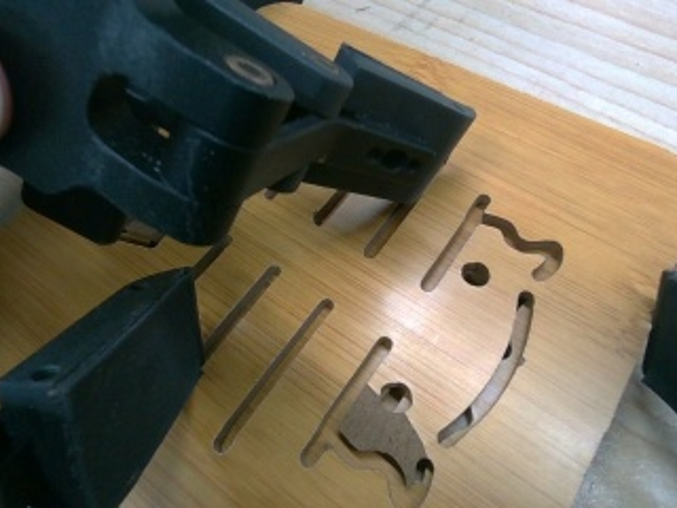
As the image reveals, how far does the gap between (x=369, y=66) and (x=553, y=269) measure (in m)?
0.060

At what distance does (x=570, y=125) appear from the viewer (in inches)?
4.43

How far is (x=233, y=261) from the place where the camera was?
0.357 ft

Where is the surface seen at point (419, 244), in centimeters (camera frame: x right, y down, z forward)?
(1.9, -0.2, 10.6)

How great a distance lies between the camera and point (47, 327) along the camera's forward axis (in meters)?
0.099

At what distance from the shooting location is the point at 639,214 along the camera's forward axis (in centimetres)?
9.9

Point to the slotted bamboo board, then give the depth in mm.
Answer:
[523,231], 102 mm

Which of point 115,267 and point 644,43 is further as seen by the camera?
point 644,43

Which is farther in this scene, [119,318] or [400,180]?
[400,180]

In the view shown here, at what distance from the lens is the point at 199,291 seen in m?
0.101

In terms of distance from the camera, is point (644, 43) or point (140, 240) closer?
point (140, 240)

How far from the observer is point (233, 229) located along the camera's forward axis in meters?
0.112

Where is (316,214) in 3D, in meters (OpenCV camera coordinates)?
(-0.005, -0.010, 0.113)

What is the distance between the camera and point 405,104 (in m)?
0.083

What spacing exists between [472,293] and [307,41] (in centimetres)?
9.3

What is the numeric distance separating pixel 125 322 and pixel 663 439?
0.103m

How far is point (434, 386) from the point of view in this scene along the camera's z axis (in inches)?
3.60

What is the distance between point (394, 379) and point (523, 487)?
3.1cm
